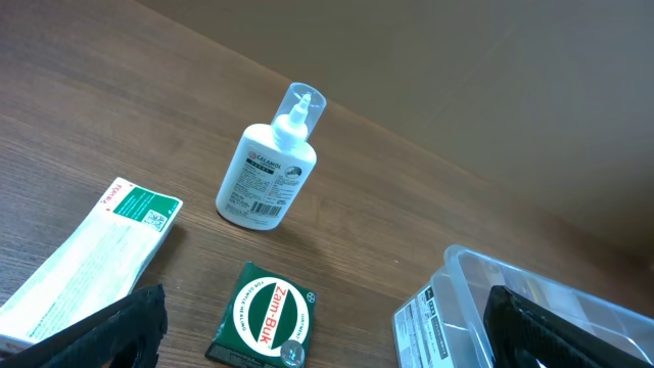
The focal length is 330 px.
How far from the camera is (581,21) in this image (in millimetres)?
526

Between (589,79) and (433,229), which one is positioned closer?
(433,229)

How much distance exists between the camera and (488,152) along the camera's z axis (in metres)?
0.675

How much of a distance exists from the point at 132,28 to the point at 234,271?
0.402 m

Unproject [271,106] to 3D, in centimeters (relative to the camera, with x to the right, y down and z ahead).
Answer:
(-8.6, -11.7, 49.4)

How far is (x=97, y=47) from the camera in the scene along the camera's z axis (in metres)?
0.393

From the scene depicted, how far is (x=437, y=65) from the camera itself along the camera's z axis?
57.4 centimetres

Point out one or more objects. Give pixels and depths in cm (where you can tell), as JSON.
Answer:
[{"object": "small white bottle", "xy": [268, 168], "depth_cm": 26.3}, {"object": "green packet", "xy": [264, 314], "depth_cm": 22.8}, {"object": "container", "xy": [480, 281]}, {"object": "wooden table", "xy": [409, 184], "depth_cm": 53.0}]

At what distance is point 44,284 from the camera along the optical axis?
0.177 meters

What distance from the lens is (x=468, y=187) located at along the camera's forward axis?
25.07 inches

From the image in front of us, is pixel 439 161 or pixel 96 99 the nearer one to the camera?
pixel 96 99

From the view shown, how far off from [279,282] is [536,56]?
0.578 meters

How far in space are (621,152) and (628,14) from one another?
0.278 meters

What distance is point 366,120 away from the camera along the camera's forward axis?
62.8 centimetres

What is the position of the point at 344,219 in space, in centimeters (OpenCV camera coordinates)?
(1.8, 4.0, 39.0)

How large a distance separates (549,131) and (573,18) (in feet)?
0.667

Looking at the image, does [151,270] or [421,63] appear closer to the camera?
[151,270]

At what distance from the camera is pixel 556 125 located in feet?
2.079
